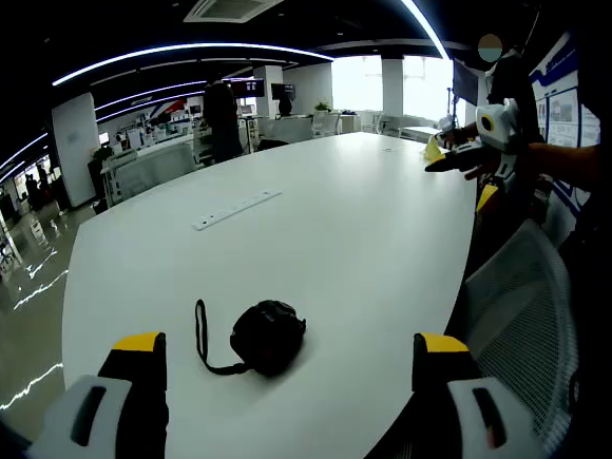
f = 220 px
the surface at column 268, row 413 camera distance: 0.19 meters
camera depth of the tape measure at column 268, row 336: 0.22 meters
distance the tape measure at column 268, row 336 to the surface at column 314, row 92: 7.73 meters
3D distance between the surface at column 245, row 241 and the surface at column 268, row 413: 0.37 meters
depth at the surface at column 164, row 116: 4.65 meters
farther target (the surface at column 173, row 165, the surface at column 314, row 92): the surface at column 314, row 92
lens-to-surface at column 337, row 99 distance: 6.12 meters
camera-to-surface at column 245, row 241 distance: 0.49 meters
